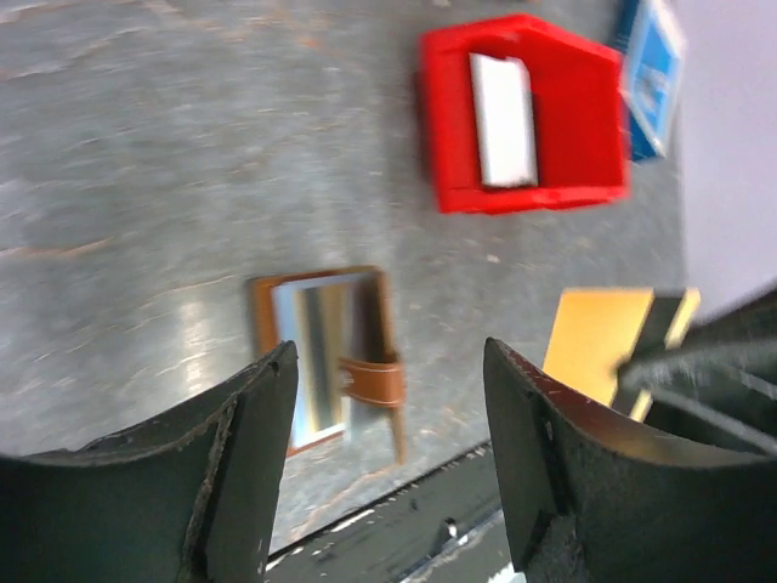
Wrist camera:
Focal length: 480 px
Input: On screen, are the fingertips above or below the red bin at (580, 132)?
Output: Below
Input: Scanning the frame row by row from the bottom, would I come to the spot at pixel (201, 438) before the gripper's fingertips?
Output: Yes
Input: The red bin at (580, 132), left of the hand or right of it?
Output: right
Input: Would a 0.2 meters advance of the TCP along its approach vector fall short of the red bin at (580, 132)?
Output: Yes
